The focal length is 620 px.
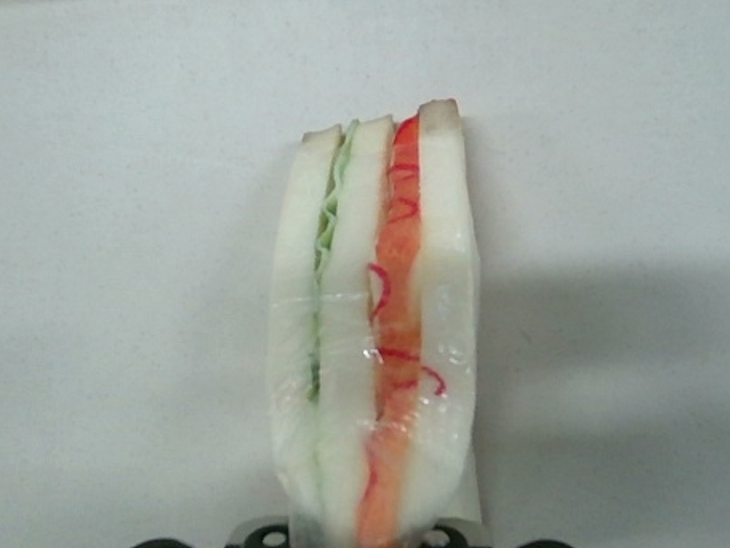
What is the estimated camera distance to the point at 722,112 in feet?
0.599

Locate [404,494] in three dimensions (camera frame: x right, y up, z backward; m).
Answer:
(0.008, -0.042, -0.117)

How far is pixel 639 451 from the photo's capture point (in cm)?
19.8

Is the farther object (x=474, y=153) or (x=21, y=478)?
(x=21, y=478)

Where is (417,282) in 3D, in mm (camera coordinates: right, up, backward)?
(11, -2, -133)

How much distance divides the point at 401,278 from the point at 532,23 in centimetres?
10.2

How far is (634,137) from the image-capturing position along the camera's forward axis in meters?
0.187

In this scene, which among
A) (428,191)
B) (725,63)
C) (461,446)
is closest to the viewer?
(461,446)

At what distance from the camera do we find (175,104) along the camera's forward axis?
20.1 centimetres

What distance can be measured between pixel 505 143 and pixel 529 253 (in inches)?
1.39

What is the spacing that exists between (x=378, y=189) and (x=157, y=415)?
4.62 inches

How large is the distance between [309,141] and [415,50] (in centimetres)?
4.4

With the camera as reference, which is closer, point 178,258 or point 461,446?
point 461,446

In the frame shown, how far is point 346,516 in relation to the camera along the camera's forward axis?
0.115 meters

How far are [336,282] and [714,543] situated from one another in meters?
0.167

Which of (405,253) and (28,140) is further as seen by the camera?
(28,140)

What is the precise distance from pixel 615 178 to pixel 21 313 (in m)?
0.198

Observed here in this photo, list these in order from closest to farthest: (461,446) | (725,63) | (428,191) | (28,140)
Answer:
(461,446), (428,191), (725,63), (28,140)

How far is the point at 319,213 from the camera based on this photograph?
0.154 meters

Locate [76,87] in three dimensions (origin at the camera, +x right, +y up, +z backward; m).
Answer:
(-0.089, 0.058, -0.203)

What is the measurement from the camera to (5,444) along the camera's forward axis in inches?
8.73

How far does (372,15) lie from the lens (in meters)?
0.191

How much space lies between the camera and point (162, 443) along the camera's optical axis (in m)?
0.216
